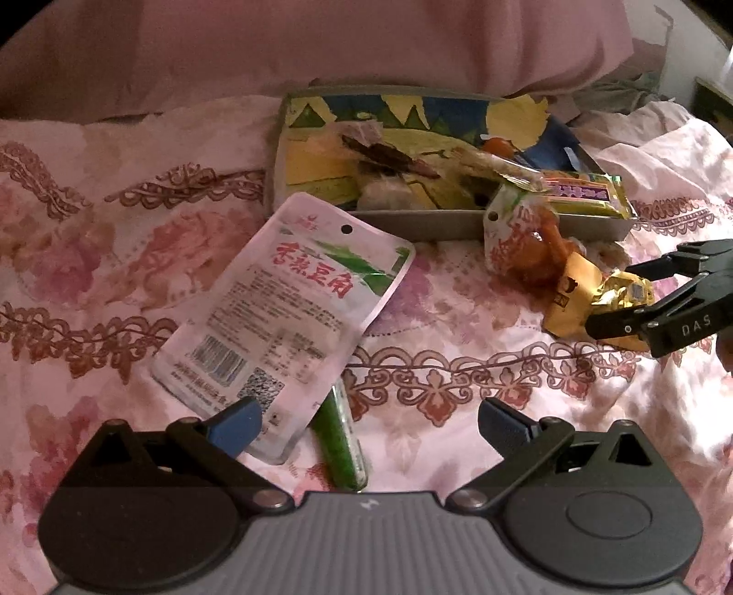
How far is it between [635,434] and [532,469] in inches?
1.76

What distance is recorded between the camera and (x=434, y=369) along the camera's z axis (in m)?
0.199

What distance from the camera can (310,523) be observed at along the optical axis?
0.054 meters

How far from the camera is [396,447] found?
0.556ft

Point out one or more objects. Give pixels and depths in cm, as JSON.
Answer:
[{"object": "floral bedspread", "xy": [114, 256], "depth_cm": 23.9}, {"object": "gold packet", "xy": [600, 295], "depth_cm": 20.8}, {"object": "orange snack pack", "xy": [526, 242], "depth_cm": 22.9}, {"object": "grey tin tray", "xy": [425, 224], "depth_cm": 24.4}, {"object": "green stick snack", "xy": [339, 439], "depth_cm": 16.0}]

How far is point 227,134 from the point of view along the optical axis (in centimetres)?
31.4

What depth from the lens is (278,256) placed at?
0.205m

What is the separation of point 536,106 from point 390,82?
23.3cm

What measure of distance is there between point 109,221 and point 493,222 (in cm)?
33.3

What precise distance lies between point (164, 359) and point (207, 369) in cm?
3.1

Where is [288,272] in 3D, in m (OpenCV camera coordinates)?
(-0.049, -0.027, 0.200)

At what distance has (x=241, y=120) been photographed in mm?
330

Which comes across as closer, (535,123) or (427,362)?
(427,362)

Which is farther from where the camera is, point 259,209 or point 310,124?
point 310,124

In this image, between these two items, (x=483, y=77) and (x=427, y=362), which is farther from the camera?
(x=483, y=77)

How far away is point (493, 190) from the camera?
239 millimetres

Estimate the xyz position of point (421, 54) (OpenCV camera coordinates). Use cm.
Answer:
(8.4, -43.1, 43.0)

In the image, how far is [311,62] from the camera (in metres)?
0.442
